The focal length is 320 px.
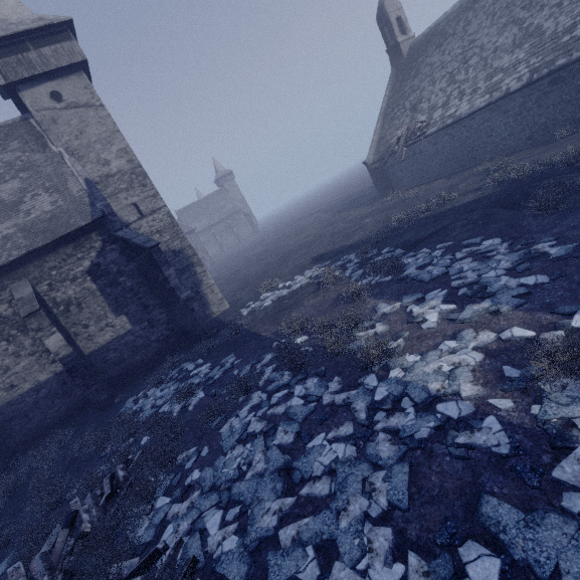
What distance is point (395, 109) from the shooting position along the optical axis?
978 inches

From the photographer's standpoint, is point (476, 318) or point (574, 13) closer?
point (476, 318)

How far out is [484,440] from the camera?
3981 mm

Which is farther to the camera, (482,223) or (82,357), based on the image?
(82,357)

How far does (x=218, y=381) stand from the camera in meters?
9.84

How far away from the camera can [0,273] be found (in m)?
12.4

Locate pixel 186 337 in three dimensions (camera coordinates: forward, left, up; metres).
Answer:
(15.26, 4.99, -2.28)

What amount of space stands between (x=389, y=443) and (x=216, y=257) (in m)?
71.3

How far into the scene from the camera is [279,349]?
964cm

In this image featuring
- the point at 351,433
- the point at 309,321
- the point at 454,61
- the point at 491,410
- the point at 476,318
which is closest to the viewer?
the point at 491,410

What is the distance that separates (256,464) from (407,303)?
5.24 metres

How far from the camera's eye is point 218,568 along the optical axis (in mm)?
4145

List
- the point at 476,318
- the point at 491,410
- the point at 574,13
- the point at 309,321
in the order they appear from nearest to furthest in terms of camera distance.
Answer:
1. the point at 491,410
2. the point at 476,318
3. the point at 309,321
4. the point at 574,13

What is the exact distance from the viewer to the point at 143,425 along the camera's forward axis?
9.65 meters

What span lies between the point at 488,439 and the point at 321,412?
286 centimetres

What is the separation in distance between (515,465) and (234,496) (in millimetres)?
3982

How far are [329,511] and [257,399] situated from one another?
11.9 ft

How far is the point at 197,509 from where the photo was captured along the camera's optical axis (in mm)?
5261

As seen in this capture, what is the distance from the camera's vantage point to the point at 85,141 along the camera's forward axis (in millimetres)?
15500

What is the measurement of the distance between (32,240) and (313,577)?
14869 mm

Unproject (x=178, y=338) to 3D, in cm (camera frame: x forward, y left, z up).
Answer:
(1528, 539, -234)

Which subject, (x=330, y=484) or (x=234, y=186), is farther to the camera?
(x=234, y=186)

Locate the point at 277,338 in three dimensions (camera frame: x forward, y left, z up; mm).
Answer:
(10616, 412, -1610)
